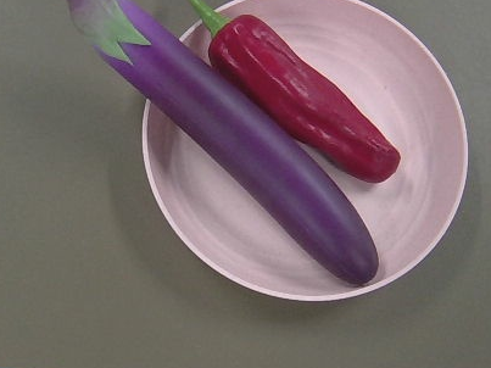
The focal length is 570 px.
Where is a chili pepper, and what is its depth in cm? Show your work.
Location: (247, 53)
Opposite edges: (190, 3), (389, 175)
Apparent span = sqrt((389 - 190)^2 + (175 - 3)^2) = 263 px
True span ≈ 16.1 cm
Depth = focal length * true span / apparent span = 570 * 16.1 / 263 = 34.9 cm
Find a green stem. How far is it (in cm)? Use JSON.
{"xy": [215, 20], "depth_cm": 34.4}
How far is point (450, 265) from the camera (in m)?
0.36
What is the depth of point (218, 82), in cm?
32.1
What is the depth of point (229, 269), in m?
0.33
